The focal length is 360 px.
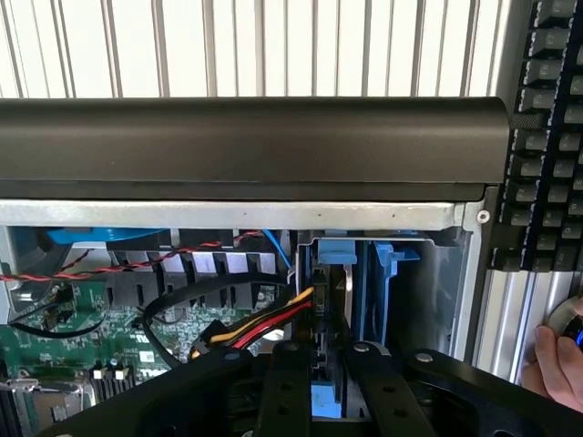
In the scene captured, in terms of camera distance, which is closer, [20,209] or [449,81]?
[20,209]

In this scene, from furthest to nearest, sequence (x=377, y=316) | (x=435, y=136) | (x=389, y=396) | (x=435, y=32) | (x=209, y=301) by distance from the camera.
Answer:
(x=435, y=32) → (x=209, y=301) → (x=377, y=316) → (x=435, y=136) → (x=389, y=396)

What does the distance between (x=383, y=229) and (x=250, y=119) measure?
0.213ft

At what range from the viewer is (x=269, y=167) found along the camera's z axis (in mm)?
131

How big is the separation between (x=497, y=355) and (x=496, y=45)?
282 mm

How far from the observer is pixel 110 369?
32.9cm

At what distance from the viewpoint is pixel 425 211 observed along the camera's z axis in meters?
0.135

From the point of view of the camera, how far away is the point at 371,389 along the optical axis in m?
0.082

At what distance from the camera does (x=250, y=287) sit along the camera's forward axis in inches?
9.06

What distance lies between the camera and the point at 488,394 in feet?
0.269

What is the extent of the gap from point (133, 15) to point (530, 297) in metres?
0.424

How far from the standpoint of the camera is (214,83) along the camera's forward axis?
0.294m

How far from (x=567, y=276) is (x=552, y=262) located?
0.057 metres

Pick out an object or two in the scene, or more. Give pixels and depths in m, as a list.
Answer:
- disk [334, 254]: 0.150 m
- keyboard [547, 137]: 0.258 m

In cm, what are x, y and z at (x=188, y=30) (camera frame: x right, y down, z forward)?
(-8.3, -15.4, 28.5)

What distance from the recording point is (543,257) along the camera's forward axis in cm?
28.1

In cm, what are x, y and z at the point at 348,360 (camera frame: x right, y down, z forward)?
(1.6, 3.9, 10.1)

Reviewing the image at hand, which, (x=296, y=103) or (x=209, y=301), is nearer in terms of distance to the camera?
(x=296, y=103)
